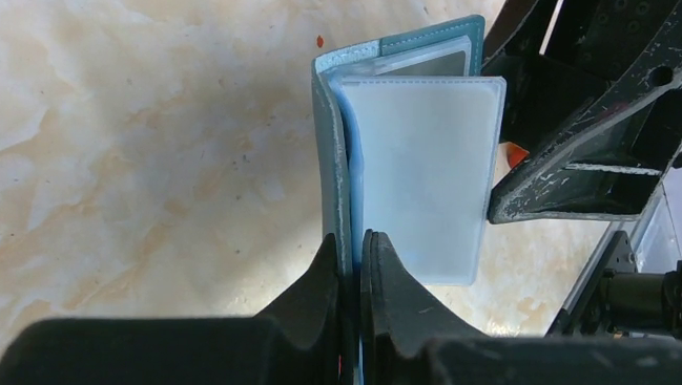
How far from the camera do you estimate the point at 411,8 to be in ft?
1.056

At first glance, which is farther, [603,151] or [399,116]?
[603,151]

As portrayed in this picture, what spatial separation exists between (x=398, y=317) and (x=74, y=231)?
148 millimetres

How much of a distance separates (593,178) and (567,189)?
0.64 inches

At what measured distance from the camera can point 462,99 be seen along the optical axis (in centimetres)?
14.7

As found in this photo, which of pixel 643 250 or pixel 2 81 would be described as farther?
pixel 643 250

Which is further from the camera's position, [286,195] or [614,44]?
[286,195]

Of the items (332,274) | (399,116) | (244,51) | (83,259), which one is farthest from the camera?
(244,51)

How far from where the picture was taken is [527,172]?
169 mm

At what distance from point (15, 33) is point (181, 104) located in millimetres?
64

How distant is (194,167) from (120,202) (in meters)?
0.036

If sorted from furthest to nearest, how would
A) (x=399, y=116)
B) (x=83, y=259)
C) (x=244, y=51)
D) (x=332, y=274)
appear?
1. (x=244, y=51)
2. (x=83, y=259)
3. (x=399, y=116)
4. (x=332, y=274)

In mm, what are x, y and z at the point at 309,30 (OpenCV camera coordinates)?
(-18, -93, 260)

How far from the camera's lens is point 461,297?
333 mm

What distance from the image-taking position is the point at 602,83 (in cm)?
20.1

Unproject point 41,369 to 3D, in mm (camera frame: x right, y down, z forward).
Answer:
(-21, 13, 33)

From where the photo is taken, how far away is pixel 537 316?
405 mm

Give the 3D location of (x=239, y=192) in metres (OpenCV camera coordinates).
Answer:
(-0.049, 0.000, 0.224)

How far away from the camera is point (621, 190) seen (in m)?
0.196

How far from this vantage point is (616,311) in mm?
456

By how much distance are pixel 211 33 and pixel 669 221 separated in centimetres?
76.1

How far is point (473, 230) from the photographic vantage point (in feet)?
0.563

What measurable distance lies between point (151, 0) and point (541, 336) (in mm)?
219
